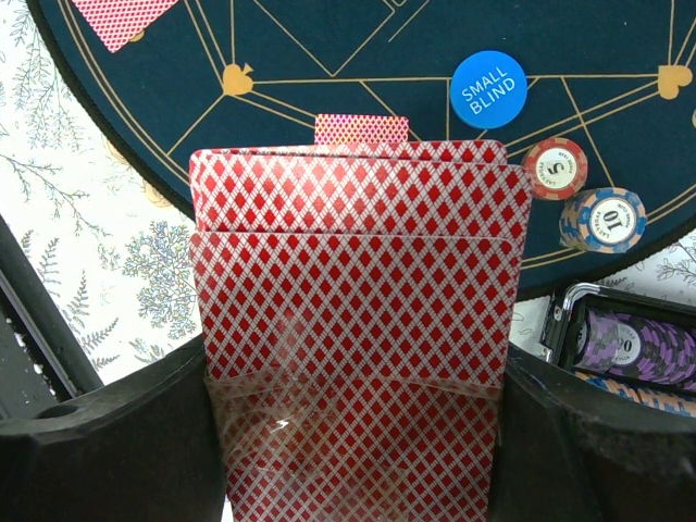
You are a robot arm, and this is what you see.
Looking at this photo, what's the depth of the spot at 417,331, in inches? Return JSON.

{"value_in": 3.7}

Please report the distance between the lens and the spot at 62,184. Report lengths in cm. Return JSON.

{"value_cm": 33.8}

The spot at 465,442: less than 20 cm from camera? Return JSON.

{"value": true}

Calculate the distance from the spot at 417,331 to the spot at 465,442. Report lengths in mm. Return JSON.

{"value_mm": 28}

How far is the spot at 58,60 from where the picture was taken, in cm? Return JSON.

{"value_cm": 32.7}

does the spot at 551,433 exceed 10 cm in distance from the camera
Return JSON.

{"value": false}

